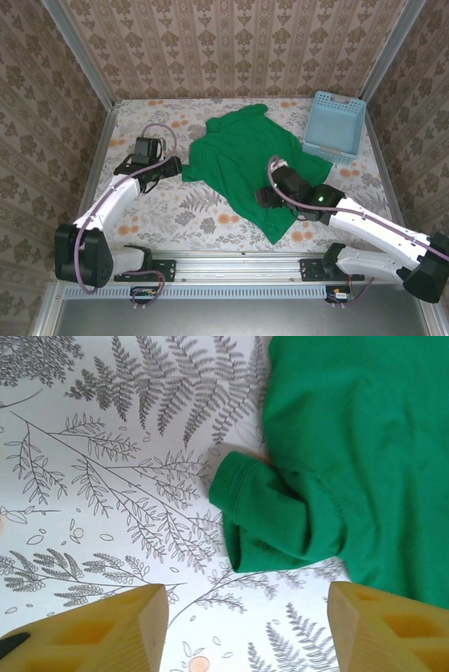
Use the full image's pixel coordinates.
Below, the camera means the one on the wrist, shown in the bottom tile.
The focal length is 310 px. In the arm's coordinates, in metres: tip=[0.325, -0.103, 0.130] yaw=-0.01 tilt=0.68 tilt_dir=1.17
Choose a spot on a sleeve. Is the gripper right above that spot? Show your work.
Sleeve: at (263, 523)
Going straight down, the gripper lands at: (196, 565)
Error right in the image: about 0.038 m
Error up in the image: about 0.026 m
Image right, in the arm's axes = (cos(yaw), sin(yaw)) = (cos(-0.01), sin(-0.01)) = (1.000, -0.010)
Image up, in the arm's axes = (-sin(yaw), cos(yaw)) = (0.010, 1.000)
Move = error right * image right + error up * image up = 0.038 * (1.000, -0.010) + 0.026 * (0.010, 1.000) = (0.038, 0.026) m
Goal = tip + move = (0.325, -0.103) + (0.038, 0.026) = (0.363, -0.077) m
Distance to move = sqrt(0.038^2 + 0.026^2) = 0.046 m
Lined up (within 0.02 m)? 0.046 >= 0.02, so no
